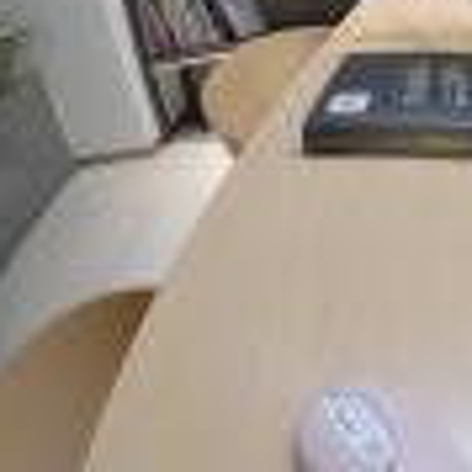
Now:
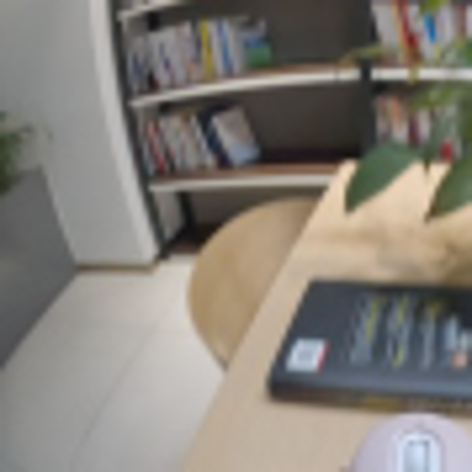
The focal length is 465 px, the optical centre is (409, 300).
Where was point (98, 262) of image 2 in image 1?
[98, 154]
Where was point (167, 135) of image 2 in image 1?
[168, 15]
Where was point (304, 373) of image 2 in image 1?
[350, 114]
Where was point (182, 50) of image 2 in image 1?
out of view
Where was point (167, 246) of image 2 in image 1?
[169, 129]
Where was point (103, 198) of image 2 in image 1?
[103, 86]
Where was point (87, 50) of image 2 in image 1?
out of view
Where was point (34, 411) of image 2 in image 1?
[34, 308]
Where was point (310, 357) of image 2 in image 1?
[353, 104]
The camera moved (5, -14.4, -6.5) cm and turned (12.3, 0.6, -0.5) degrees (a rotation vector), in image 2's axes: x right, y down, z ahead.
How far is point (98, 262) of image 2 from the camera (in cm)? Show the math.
Match in image 1: (98, 154)
Lens distortion: too large to triangulate
Depth by eye ≈ 210.0 cm
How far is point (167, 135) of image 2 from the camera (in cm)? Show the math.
Match in image 1: (168, 15)
Lens distortion: too large to triangulate
Depth by eye ≈ 185.0 cm
